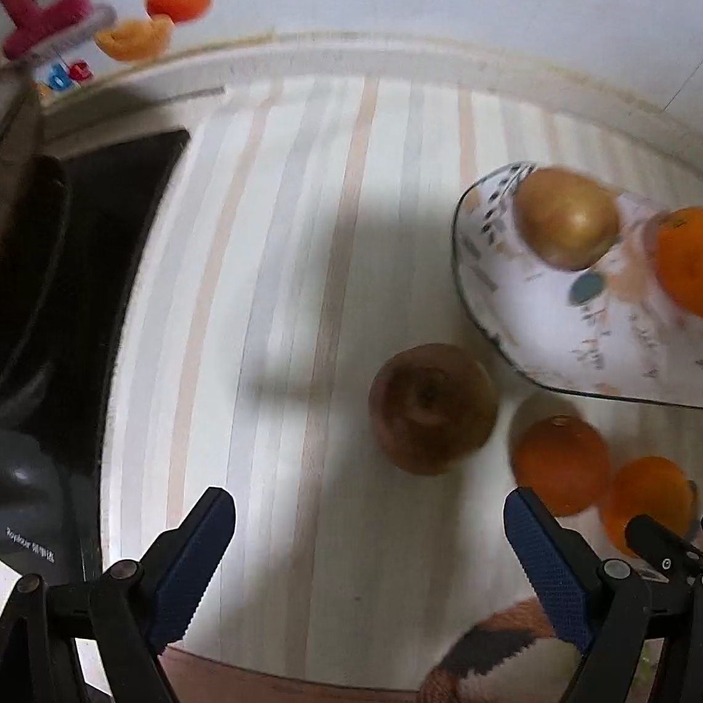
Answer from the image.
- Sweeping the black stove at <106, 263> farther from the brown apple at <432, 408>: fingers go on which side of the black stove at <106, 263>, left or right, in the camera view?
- Right.
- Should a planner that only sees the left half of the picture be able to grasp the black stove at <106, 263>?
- Yes.
